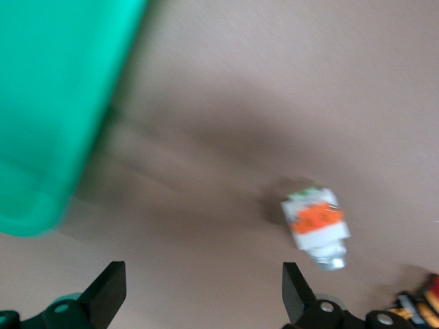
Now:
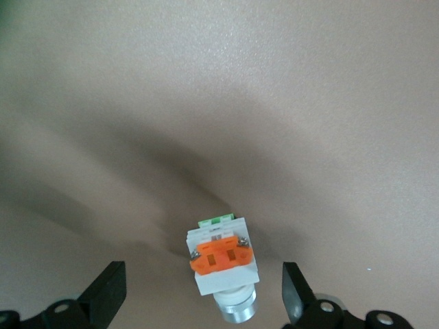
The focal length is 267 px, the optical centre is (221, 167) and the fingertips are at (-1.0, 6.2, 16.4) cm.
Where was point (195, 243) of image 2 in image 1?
[292, 210]
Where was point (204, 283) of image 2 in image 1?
[303, 240]
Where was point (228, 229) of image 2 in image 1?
[316, 197]
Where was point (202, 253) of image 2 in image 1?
[298, 217]
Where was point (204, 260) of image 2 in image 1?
[301, 222]
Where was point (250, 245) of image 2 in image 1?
[336, 208]
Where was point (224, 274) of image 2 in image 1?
[319, 232]
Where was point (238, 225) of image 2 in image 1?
[323, 194]
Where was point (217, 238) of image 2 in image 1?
[309, 205]
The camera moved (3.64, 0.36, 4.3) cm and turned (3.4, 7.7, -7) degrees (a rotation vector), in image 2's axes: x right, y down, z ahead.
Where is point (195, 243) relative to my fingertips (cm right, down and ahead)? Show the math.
In image 1: (292, 210)
Lens distortion: small
With the camera's turn undone = (292, 210) rotated by (-3.4, -7.7, 7) degrees = (249, 231)
Disparity in x = 249 − 195 = 54 px
Pixels from centre = 249 − 221 = 28 px
Depth = (focal length × move right − pixels from centre × move ahead) ÷ disparity = (267 × 3.64 − 28 × 4.3) ÷ 54 = (971.88 − 120.4) ÷ 54 = 851.48 ÷ 54 = 15.8 cm
Right of the camera = (x − centre x) × depth ÷ focal length = (195 − 221) × 15.8 ÷ 267 = -1.5 cm
Down from the camera = (y − centre y) × depth ÷ focal length = (243 − 167) × 15.8 ÷ 267 = 4.5 cm
Offset = (right, down, depth) − fingertips = (-1.5, 4.5, 15.8) − (-1.0, 6.2, 16.4) = (-0.5, -1.7, -0.6) cm
Between the fingers? maybe
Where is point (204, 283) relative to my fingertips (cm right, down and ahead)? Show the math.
In image 1: (303, 240)
Lens distortion: small
With the camera's turn undone = (303, 240) rotated by (-3.4, -7.7, 7) degrees = (256, 262)
Disparity in x = 256 − 204 = 52 px
Pixels from centre = 256 − 221 = 35 px
Depth = (focal length × move right − pixels from centre × move ahead) ÷ disparity = (267 × 3.64 − 35 × 4.3) ÷ 52 = (971.88 − 150.5) ÷ 52 = 821.38 ÷ 52 = 15.8 cm
Right of the camera = (x − centre x) × depth ÷ focal length = (204 − 221) × 15.8 ÷ 267 = -1.0 cm
Down from the camera = (y − centre y) × depth ÷ focal length = (283 − 167) × 15.8 ÷ 267 = 6.9 cm
Offset = (right, down, depth) − fingertips = (-1.0, 6.9, 15.8) − (-1.0, 6.2, 16.4) = (0.0, 0.7, -0.6) cm
Between the fingers? yes
